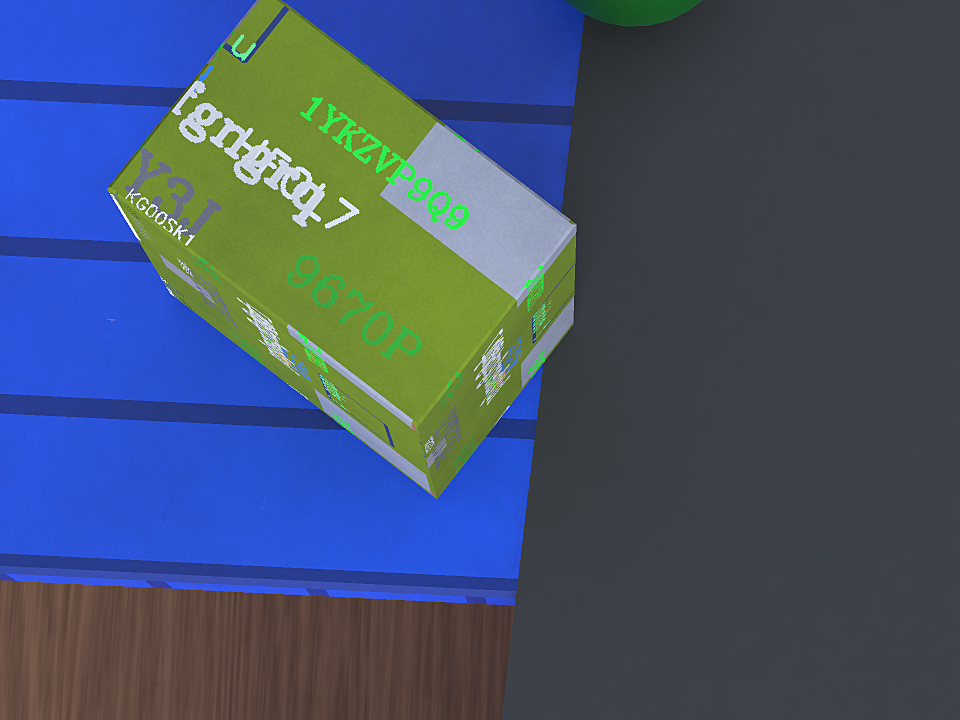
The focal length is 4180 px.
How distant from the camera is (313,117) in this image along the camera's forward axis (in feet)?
3.311

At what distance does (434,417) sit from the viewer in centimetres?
101.8

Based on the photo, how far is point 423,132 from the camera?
1008 mm

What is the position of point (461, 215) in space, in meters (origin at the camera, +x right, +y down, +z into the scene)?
(-0.004, -0.035, 1.005)

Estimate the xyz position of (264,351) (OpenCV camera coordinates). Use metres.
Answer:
(-0.058, -0.002, 1.123)

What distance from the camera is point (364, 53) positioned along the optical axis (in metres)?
1.187

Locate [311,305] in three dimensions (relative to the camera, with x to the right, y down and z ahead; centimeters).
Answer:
(-4.0, -1.3, 100.3)

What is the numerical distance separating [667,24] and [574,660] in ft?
0.597

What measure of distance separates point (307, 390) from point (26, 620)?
90.8 centimetres

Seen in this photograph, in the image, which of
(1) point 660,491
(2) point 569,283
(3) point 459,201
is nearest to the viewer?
(3) point 459,201

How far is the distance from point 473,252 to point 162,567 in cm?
20.4

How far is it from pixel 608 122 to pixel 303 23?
0.615 feet

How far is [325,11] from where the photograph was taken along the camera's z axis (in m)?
1.188

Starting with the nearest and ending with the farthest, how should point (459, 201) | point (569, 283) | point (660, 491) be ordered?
1. point (459, 201)
2. point (569, 283)
3. point (660, 491)

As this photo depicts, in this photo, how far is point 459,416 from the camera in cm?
106.8

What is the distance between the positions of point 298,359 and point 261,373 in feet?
0.359

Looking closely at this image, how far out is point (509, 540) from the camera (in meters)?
1.167

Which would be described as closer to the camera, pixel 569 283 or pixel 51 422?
pixel 569 283

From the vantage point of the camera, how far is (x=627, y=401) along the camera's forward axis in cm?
117.1

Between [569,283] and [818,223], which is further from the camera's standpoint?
[818,223]

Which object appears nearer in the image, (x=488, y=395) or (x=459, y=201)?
(x=459, y=201)

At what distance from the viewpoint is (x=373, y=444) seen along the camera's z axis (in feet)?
3.770

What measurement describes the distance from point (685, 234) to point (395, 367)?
19.6 centimetres
